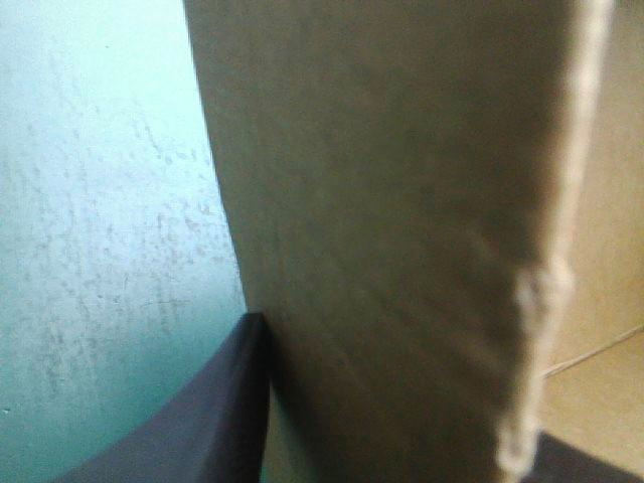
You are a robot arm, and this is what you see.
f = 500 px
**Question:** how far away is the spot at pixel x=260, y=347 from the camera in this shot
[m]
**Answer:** 0.100 m

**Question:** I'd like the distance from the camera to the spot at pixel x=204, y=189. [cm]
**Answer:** 36.7 cm

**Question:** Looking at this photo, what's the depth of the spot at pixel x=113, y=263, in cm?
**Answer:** 32.1 cm

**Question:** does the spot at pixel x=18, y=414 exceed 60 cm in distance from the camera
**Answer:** no

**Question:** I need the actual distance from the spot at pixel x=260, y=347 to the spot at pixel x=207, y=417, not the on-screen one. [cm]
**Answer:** 2.6 cm

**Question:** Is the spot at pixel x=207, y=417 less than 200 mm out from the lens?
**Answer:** yes

